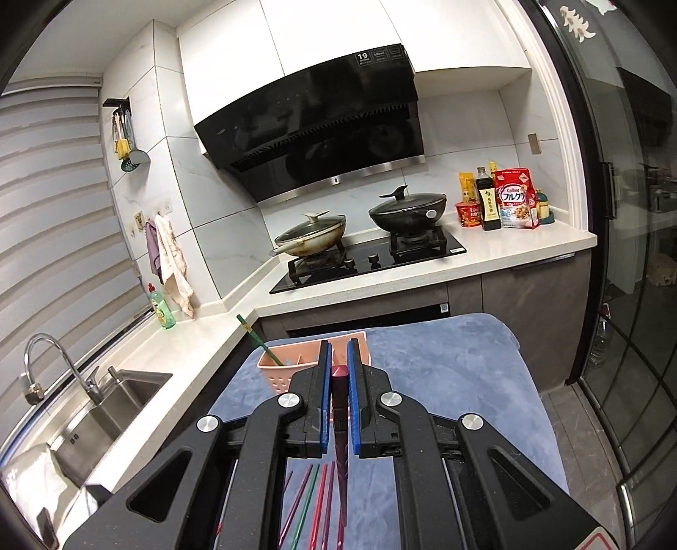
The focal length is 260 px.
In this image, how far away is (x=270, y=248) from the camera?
4.711ft

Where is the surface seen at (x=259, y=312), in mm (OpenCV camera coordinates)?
(-300, 102, 935)

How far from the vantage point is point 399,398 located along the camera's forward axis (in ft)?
0.24

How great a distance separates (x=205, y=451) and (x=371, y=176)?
1327mm

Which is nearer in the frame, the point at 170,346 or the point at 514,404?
the point at 514,404

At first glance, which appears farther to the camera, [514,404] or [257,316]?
[257,316]

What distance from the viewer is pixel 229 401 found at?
55.6 cm

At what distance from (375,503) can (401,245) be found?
92.3 centimetres

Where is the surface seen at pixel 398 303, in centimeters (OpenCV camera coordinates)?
(18.8, 6.0, 83.9)

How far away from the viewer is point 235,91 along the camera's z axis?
78.4 centimetres

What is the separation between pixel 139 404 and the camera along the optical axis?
67.1 cm

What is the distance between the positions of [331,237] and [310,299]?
29.3 centimetres

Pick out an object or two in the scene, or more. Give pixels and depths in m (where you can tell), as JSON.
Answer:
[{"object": "basket", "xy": [279, 364]}, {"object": "dark red chopstick", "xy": [339, 375]}, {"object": "dish soap bottle", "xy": [161, 309], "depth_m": 0.988}, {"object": "green chopstick", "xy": [258, 341], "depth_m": 0.451}]

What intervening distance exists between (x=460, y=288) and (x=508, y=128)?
0.98 meters

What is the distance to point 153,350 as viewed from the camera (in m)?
0.83

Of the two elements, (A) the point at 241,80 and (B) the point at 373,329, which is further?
(A) the point at 241,80

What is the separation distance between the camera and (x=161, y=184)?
2.627 feet

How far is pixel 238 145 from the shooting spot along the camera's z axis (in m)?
0.93
